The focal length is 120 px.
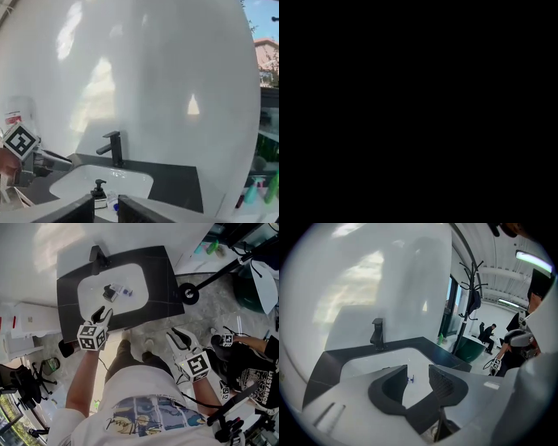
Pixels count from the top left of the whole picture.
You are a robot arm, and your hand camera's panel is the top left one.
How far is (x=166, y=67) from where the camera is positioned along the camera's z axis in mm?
569

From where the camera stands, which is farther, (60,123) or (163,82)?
(60,123)

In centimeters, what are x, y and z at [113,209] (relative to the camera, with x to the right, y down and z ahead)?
(-9.0, 41.4, 41.3)

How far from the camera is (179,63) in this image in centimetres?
55.2

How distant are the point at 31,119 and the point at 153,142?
3.522 ft

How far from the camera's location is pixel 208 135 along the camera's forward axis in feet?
1.779

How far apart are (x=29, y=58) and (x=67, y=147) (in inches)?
36.15

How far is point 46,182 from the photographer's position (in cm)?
39.5

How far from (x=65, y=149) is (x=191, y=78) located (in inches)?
36.43

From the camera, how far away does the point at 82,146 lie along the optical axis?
0.734 meters

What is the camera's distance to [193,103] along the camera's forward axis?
55.1 cm

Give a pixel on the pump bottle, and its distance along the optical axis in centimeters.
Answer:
(100, 191), 45.2 centimeters

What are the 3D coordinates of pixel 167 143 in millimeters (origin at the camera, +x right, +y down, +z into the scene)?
(141, 150, 592)

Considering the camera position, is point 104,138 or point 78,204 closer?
point 78,204

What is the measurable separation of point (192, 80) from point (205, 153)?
1.077 ft

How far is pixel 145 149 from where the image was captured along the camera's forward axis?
62.3 centimetres

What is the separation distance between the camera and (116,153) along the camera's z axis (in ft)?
1.951
